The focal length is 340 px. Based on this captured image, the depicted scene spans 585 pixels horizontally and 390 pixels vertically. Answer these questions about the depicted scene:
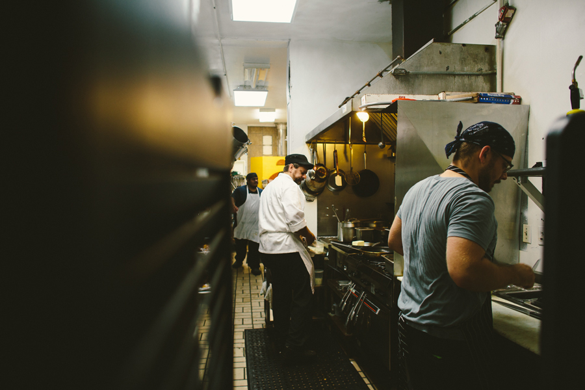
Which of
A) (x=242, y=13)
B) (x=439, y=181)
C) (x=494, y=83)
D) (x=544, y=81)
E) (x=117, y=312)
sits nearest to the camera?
(x=117, y=312)

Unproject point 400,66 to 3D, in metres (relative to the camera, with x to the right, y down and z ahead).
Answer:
(0.85, -1.02, 2.67)

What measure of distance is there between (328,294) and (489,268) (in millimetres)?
2330

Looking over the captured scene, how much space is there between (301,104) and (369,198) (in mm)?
1534

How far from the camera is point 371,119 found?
131 inches

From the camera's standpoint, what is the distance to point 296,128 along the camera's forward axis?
4.40m

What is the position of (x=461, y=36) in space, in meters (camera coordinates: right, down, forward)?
(1.48, -1.38, 2.94)

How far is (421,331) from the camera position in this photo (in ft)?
4.95

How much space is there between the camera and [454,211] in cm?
132

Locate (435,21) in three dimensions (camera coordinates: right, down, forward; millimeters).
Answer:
(1320, -1603, 3113)

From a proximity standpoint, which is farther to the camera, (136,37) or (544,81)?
(544,81)

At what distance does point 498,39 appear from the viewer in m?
2.47

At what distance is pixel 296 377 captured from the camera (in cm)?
259

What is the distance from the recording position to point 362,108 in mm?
2461

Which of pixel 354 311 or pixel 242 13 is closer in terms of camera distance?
pixel 354 311

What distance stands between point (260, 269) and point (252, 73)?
11.5 feet

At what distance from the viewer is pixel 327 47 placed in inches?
178

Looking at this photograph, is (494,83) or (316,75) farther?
(316,75)

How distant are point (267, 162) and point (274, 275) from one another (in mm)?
5252

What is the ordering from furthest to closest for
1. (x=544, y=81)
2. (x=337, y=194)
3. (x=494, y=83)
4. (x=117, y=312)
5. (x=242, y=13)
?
(x=337, y=194) → (x=242, y=13) → (x=494, y=83) → (x=544, y=81) → (x=117, y=312)

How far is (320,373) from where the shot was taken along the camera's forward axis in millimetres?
2641

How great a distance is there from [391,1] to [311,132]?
5.25ft

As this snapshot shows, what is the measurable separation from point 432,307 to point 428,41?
8.60 feet
